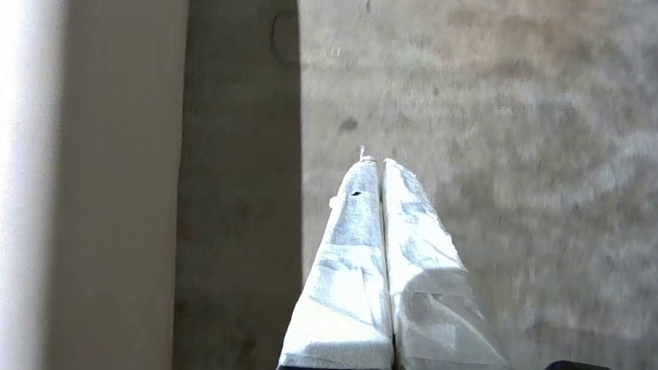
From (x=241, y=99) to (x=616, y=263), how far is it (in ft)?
1.922

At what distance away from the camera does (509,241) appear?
0.638m

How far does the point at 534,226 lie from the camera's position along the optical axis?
0.644 meters

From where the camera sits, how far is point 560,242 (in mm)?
641

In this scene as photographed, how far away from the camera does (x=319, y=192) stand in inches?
25.28

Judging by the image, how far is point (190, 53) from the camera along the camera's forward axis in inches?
26.43

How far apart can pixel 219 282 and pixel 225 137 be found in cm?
20.4

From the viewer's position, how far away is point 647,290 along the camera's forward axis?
0.631 metres

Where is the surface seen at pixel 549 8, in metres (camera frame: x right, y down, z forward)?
(0.345, -0.276, 0.711)

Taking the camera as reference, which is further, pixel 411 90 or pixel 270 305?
pixel 411 90

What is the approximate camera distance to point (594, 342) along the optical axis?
2.017ft

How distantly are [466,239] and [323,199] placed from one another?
0.209 metres

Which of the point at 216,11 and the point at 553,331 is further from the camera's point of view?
the point at 216,11

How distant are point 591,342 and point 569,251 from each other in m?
0.127

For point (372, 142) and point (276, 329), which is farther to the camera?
point (372, 142)

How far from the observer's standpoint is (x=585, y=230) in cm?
64.5

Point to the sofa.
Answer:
[116, 170]

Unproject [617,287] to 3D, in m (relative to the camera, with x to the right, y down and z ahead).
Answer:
(0.409, 0.145, 0.631)
